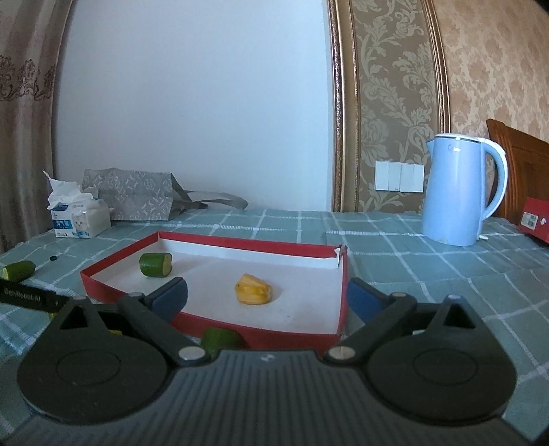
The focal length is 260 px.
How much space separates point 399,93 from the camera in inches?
25.34

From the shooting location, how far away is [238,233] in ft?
1.693

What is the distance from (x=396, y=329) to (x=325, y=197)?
31.02 inches

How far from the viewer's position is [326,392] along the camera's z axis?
43mm

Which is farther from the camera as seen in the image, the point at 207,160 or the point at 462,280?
the point at 207,160

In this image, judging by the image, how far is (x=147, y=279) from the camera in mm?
323

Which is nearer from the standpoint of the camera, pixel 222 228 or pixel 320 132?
pixel 222 228

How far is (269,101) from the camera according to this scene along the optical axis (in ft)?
2.536

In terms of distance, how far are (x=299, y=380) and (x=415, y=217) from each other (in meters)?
0.689

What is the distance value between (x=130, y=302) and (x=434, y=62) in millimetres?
961

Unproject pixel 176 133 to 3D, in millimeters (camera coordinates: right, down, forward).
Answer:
(-319, -298, 829)

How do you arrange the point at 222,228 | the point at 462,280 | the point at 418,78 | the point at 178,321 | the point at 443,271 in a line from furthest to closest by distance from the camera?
1. the point at 418,78
2. the point at 222,228
3. the point at 443,271
4. the point at 462,280
5. the point at 178,321

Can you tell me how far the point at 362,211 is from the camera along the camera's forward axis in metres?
0.746

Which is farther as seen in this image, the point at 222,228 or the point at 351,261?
the point at 222,228

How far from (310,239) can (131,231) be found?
15.36 inches

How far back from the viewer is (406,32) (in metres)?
0.581

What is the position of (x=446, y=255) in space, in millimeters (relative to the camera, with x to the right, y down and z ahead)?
(330, 68, 386)

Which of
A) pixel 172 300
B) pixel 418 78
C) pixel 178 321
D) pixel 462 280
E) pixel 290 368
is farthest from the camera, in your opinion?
pixel 418 78

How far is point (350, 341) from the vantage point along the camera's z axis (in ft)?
0.201

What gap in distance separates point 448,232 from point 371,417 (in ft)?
1.757

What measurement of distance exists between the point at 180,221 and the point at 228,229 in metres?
0.138

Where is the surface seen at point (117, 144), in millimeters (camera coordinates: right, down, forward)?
(-592, -291, 859)

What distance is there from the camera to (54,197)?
45.6 cm
